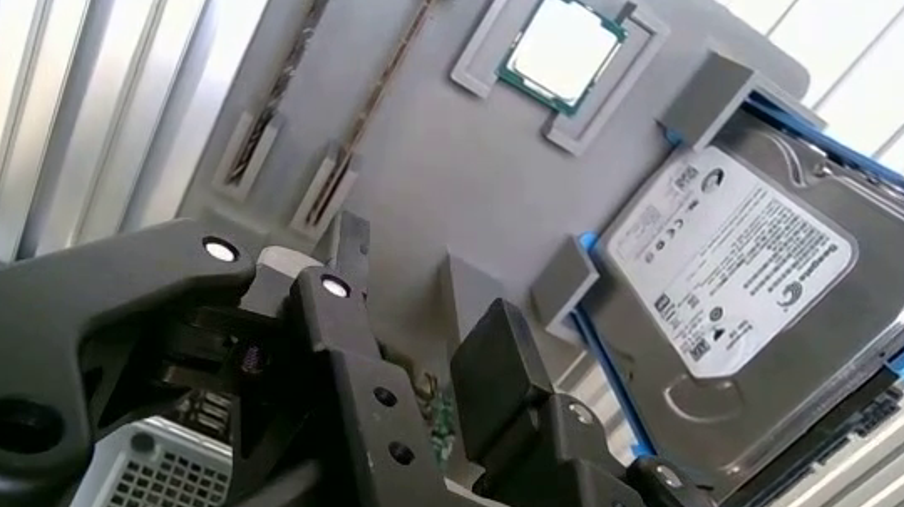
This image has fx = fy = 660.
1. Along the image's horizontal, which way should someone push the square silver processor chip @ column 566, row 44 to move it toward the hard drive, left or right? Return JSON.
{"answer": "right"}
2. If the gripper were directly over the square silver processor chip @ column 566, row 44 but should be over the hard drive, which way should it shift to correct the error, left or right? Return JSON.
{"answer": "right"}
